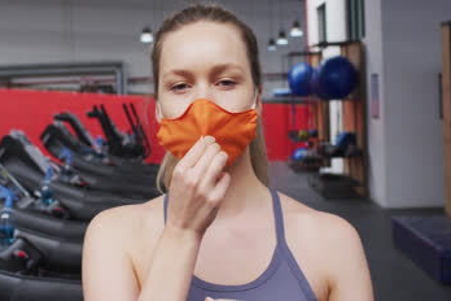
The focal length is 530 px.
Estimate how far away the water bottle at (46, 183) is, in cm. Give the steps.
Edges: (48, 166), (48, 206)
Physical size ~ 27.2 cm
Size in the image = 206 - 166 = 40 px
Depth = focal length * physical size / size in the image = 530 * 27.2 / 40 = 360.4 cm
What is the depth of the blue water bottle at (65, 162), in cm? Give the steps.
Edges: (65, 147), (65, 174)
Physical size ~ 25.3 cm
Size in the image = 174 - 147 = 27 px
Depth = focal length * physical size / size in the image = 530 * 25.3 / 27 = 496.6 cm
